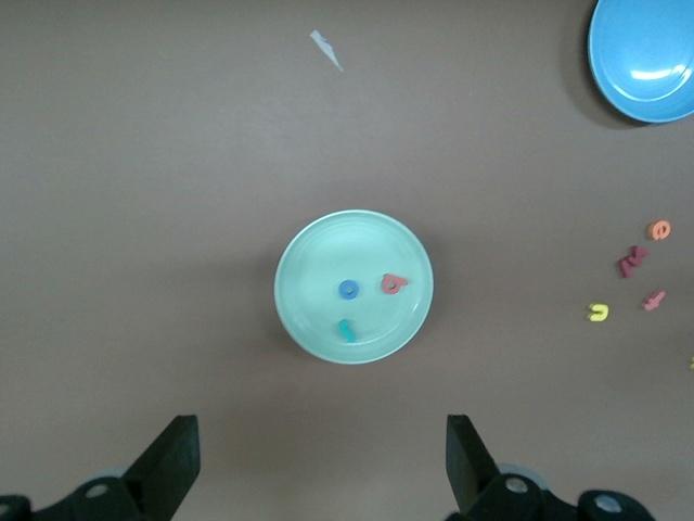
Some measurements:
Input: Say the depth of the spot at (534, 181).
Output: ~54.7 cm
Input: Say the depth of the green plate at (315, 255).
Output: ~53.4 cm
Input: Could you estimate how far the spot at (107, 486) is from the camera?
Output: ~10.4 cm
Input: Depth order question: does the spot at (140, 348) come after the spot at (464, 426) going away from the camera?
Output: yes
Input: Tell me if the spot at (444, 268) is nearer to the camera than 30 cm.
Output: no
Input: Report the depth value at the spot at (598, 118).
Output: ~53.8 cm
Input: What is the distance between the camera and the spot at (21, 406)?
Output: ~54.0 cm
